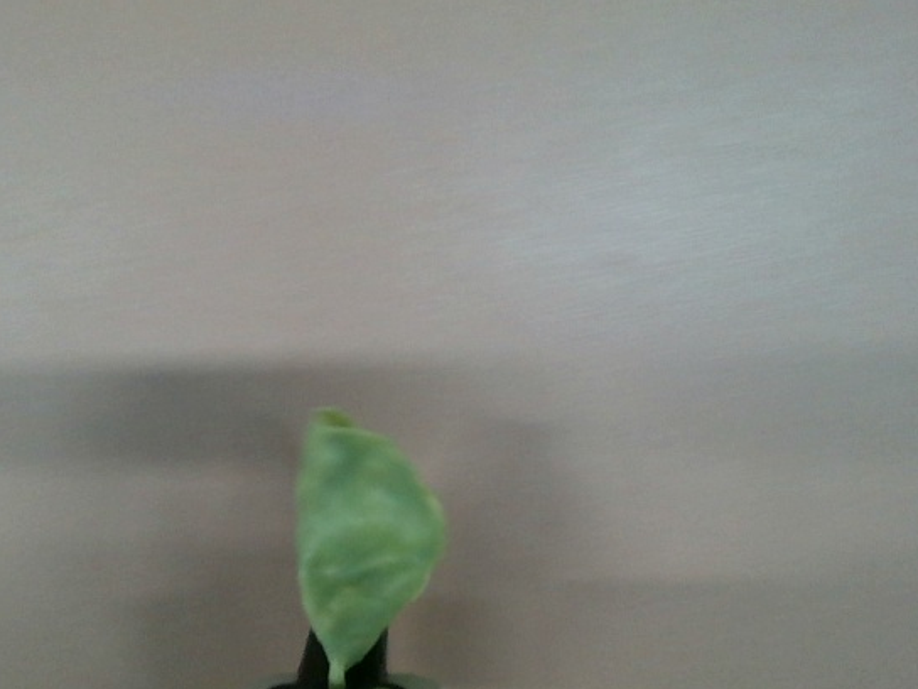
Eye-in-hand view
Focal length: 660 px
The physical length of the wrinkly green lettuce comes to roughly 47 mm.
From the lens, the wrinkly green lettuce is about 144 mm away.
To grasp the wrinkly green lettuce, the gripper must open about 34 mm.
